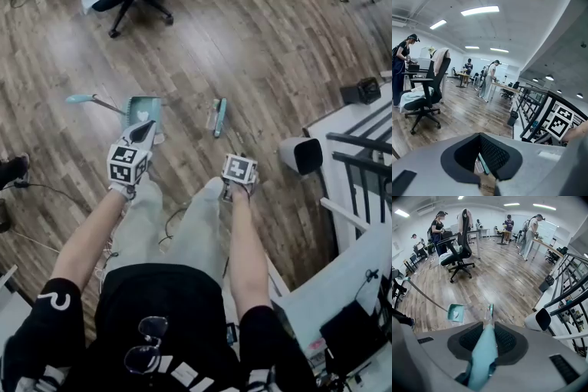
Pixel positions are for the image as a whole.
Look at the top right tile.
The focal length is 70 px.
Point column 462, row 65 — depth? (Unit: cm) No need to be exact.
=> 585 cm.
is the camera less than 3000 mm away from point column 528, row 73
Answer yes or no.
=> No.
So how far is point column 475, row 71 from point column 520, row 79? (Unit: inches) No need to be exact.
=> 183 in.
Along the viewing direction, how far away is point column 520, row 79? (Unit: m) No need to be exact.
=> 6.82 m.
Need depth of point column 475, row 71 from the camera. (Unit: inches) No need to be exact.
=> 222 in.
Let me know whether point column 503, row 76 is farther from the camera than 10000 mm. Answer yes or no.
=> No.
